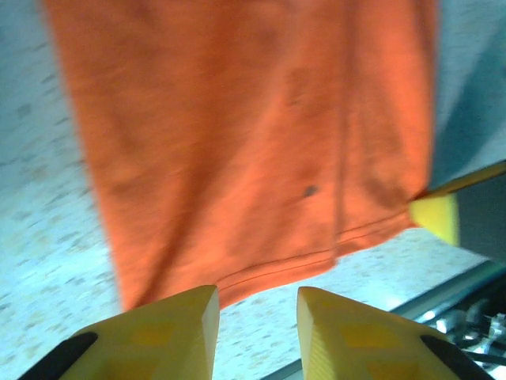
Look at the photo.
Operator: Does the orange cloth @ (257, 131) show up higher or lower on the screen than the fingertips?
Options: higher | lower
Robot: higher
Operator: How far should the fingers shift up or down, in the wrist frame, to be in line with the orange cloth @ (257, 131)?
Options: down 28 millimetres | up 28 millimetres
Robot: up 28 millimetres
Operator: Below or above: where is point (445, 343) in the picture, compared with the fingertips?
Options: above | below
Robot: below
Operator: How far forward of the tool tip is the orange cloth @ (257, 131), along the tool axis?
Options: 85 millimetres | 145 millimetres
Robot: 85 millimetres
